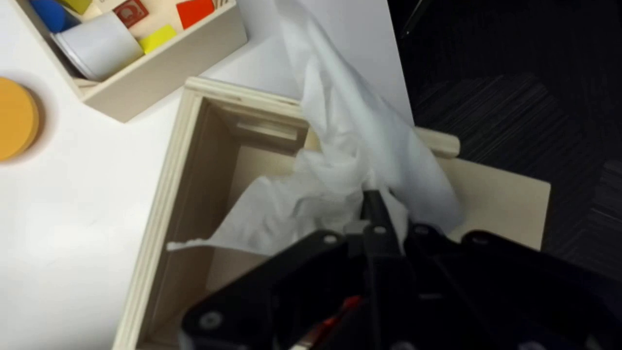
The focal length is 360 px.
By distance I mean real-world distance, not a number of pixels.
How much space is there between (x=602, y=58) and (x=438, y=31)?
0.551 meters

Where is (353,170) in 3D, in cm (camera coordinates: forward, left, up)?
(17.1, -1.9, 0.3)

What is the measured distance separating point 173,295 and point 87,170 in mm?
169

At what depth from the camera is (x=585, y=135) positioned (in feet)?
3.729

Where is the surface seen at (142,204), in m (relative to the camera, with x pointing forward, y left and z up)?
(0.304, 0.146, -0.024)

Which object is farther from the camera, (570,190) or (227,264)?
(570,190)

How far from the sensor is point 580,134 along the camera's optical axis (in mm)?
1136

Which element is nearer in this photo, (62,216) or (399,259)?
(399,259)

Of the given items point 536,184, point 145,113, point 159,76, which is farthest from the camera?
point 145,113

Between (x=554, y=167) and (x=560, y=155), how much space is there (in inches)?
1.83

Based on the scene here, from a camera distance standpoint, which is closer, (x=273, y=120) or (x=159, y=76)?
(x=273, y=120)

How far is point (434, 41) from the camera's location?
3.756 feet

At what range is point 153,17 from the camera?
0.317 m

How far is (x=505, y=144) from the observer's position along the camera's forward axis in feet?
3.685

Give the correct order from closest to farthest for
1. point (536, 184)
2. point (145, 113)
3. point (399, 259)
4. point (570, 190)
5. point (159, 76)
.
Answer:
point (399, 259) < point (536, 184) < point (159, 76) < point (145, 113) < point (570, 190)

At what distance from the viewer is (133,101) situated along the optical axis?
0.287 meters

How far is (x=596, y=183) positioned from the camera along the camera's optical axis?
3.676 feet

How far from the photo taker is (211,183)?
23.2 centimetres

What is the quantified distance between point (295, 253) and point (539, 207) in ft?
0.479

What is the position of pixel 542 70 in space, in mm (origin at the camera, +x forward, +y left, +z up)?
(1152, -735, 341)

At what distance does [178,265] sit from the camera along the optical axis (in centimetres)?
20.0

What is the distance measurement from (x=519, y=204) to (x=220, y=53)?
0.834ft

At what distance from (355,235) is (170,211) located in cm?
9.3
